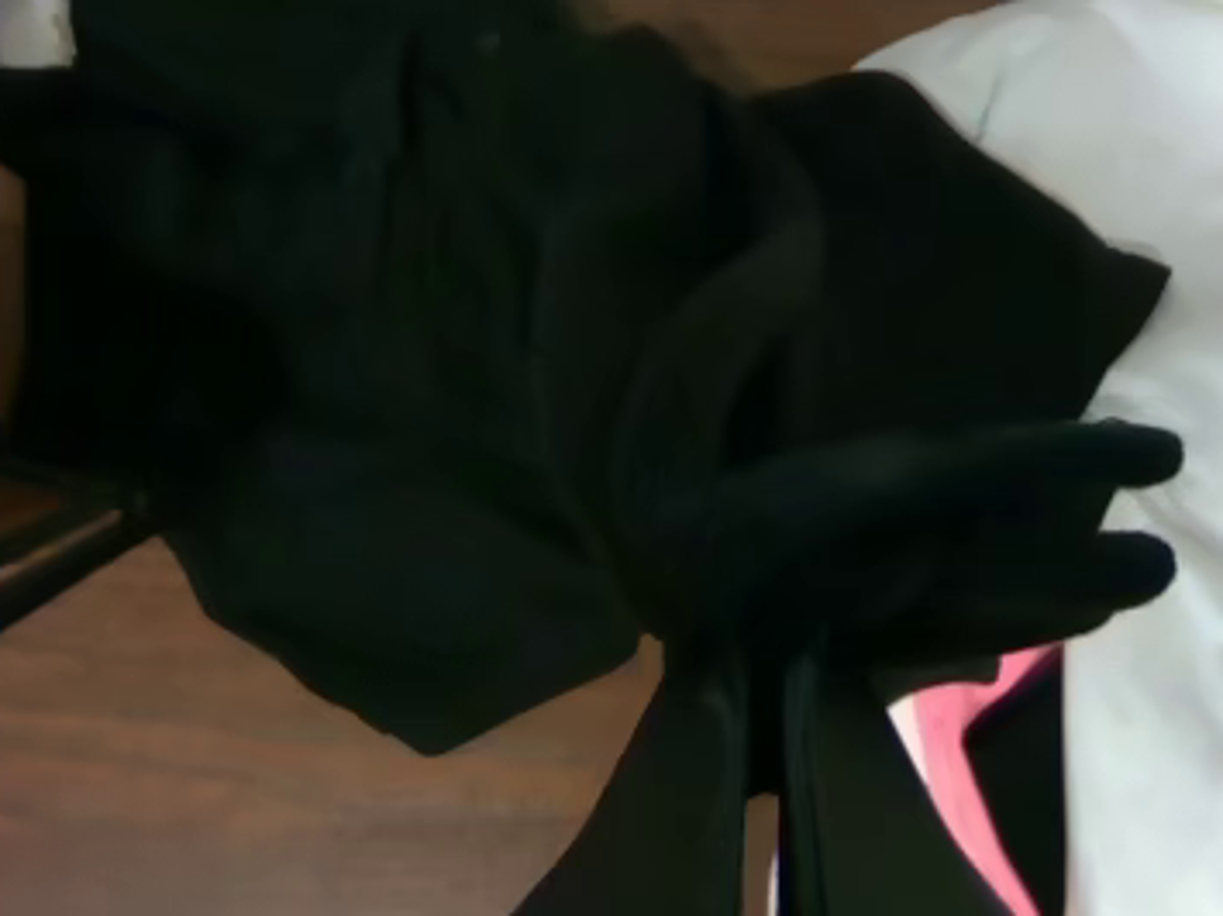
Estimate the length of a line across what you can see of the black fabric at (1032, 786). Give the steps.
Real size ≈ 2.6 cm
Opposite edges: (980, 788), (1063, 786)
Size in pixels = √((1063 − 980)² + (788 − 786)²) = 83 px
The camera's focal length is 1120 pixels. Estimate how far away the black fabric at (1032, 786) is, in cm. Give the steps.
Depth = focal length × real size ÷ size in pixels = 1120 × 2.6 ÷ 83 = 35.1 cm
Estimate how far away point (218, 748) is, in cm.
37.7
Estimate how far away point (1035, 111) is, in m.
0.48
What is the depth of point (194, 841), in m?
0.37
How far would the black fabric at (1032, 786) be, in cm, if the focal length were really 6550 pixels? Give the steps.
Depth = focal length × real size ÷ size in pixels = 6550 × 2.6 ÷ 83 = 205.2 cm
